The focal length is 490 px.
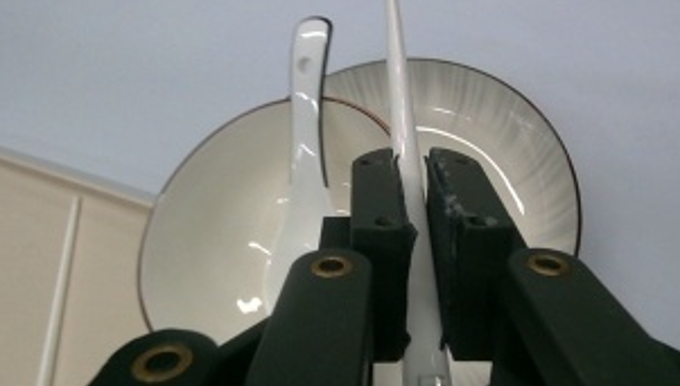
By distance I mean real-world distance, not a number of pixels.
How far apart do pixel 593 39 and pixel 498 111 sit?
0.080 meters

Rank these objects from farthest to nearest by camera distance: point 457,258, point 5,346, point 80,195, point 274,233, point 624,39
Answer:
point 80,195 → point 5,346 → point 624,39 → point 274,233 → point 457,258

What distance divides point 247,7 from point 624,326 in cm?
37.3

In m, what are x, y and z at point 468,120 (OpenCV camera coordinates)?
(0.066, -0.037, 0.246)

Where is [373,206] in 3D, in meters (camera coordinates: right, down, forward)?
(0.006, 0.002, 0.089)

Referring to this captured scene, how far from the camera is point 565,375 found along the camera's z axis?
0.055 m

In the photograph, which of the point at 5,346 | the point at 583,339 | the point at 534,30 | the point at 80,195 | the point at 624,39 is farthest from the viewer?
the point at 80,195

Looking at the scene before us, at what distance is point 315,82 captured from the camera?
201 millimetres

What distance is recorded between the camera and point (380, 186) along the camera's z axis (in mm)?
97

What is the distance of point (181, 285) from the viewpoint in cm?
20.4

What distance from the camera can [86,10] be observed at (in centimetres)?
47.2

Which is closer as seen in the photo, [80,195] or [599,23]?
[599,23]

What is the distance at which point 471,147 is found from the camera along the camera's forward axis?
0.801 ft

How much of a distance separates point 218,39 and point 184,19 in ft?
0.170

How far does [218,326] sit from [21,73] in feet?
1.242

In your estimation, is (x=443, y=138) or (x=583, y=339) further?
(x=443, y=138)

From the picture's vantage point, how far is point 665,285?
19.0 centimetres

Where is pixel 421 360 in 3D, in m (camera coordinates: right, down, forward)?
(0.015, 0.030, 0.085)

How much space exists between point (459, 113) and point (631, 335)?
0.202 m

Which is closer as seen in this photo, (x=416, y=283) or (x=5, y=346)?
(x=416, y=283)

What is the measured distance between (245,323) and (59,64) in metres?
0.345

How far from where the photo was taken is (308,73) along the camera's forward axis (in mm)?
202

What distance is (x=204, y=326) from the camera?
199 millimetres
